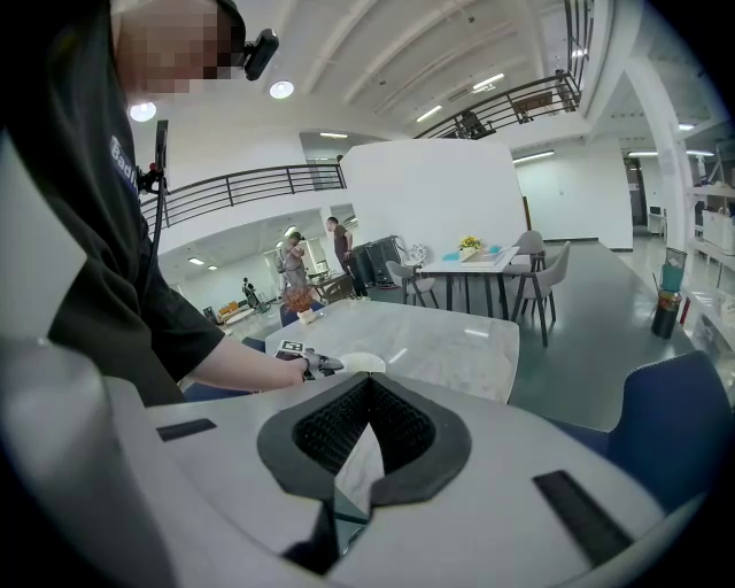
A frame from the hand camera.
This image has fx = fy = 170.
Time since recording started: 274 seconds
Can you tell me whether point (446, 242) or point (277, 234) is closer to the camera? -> Point (446, 242).
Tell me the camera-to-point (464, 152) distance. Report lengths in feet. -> About 7.2 ft.
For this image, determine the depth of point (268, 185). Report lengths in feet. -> About 11.4 ft.
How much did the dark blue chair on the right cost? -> I can't tell the chair's price from the photo.
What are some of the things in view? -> In view are a person in a black T-shirt, a marble-look table, a white table with flowers, grey chairs, a dark blue chair, black railings and ceiling lights.
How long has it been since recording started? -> It has been 274 seconds since recording started.
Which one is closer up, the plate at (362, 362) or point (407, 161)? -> The plate at (362, 362).
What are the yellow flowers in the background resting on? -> The yellow flowers are on the white table with grey chairs around it.
